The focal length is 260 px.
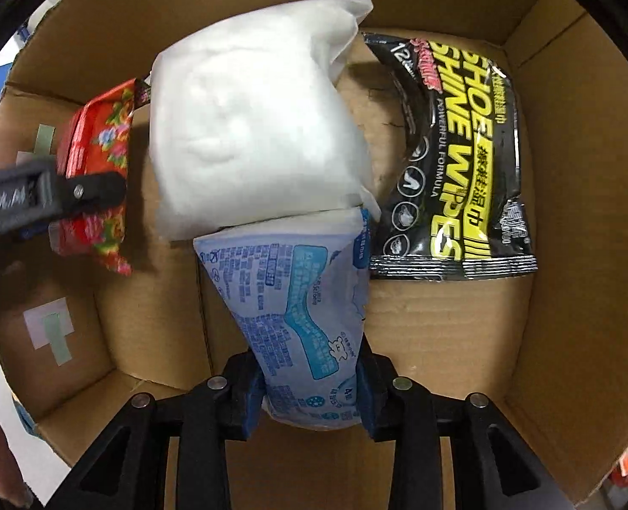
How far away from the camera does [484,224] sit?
9.8 centimetres

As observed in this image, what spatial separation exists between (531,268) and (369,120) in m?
0.107

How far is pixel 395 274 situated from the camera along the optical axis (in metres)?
0.104

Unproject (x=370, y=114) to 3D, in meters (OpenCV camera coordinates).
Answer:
(0.028, -0.070, 0.115)

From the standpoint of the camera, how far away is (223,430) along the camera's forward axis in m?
0.059

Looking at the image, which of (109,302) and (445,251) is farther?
(109,302)

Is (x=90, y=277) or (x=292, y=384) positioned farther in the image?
(x=90, y=277)

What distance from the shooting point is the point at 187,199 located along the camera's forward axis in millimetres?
89

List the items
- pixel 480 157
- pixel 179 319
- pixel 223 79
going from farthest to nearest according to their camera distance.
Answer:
pixel 179 319 → pixel 480 157 → pixel 223 79

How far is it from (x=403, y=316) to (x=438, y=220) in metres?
0.053

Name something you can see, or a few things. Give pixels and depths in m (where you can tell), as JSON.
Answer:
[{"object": "white soft pack", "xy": [250, 135], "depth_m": 0.074}, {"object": "box wall", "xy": [573, 275]}, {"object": "light blue tissue pack", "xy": [302, 300], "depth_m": 0.082}]

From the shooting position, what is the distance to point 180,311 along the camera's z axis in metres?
0.145

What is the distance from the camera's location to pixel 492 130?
0.086 m

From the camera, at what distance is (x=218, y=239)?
89mm

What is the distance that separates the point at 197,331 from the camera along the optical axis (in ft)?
0.475

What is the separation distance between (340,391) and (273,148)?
0.087 metres

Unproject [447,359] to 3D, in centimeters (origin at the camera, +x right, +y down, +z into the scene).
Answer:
(7.6, 5.8, 12.4)
